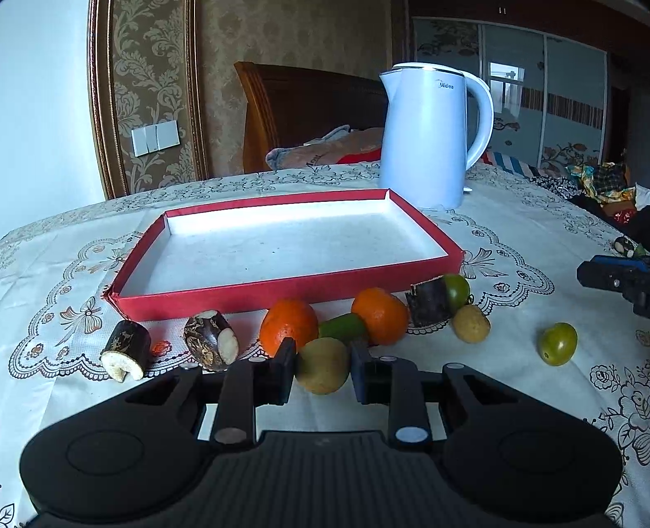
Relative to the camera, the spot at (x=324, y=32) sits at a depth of 1.50 meters.
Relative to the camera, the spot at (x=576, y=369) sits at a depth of 0.18 meters.
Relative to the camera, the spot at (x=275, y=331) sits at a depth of 0.19 meters.
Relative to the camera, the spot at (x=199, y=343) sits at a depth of 0.19 meters.
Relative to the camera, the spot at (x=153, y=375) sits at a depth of 0.19 meters.
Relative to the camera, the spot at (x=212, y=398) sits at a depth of 0.09 meters.
